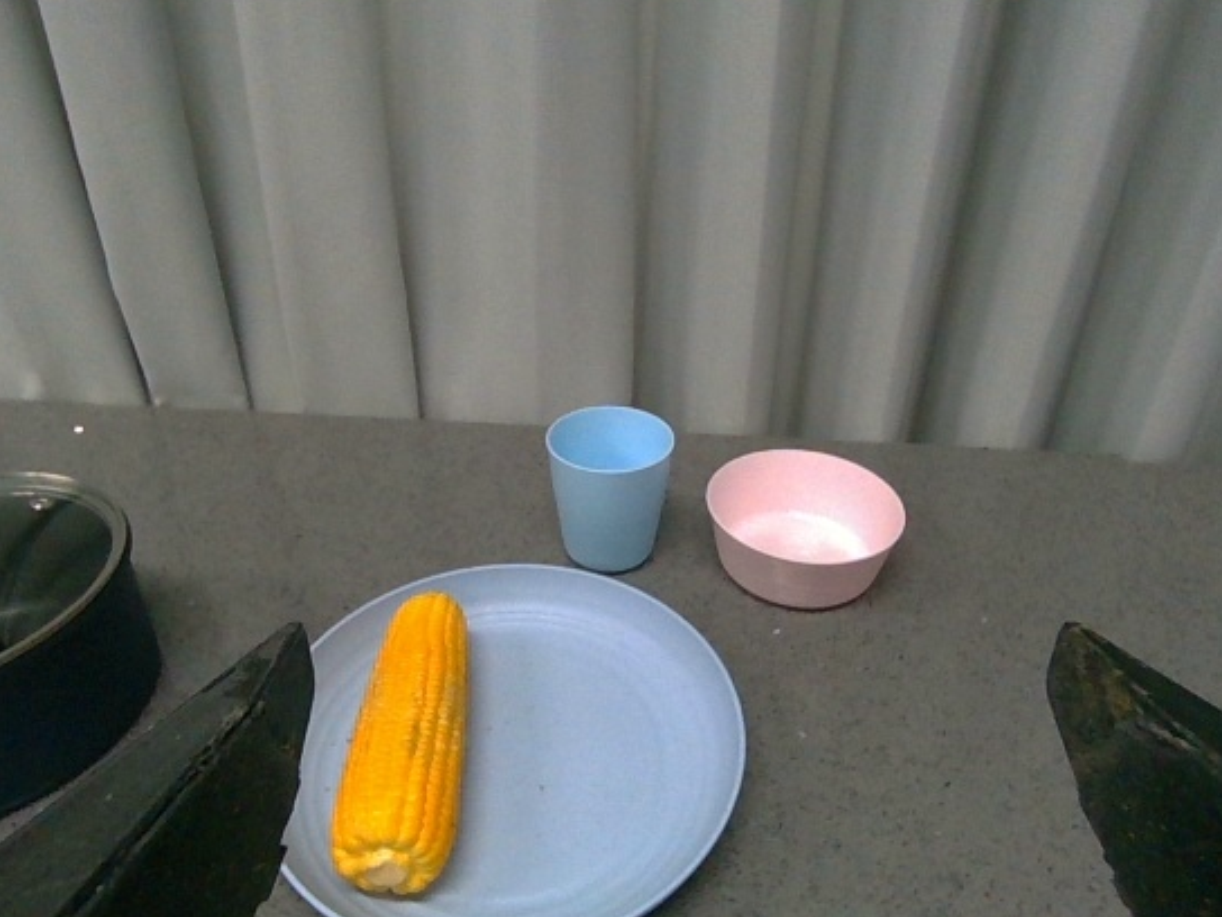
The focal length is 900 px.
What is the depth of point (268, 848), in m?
0.089
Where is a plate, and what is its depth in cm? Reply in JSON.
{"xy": [589, 747], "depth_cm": 43.9}
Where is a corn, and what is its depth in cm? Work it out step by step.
Location: (407, 738)
Edge pixels: (353, 736), (464, 752)
Span in pixels = √((464 − 353)² + (752 − 736)²) = 112 px
Actual span ≈ 4.9 cm
Depth = focal length × actual span ÷ span in pixels = 900 × 4.9 ÷ 112 = 39.4 cm
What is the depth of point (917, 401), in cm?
72.7
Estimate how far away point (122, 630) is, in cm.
44.0
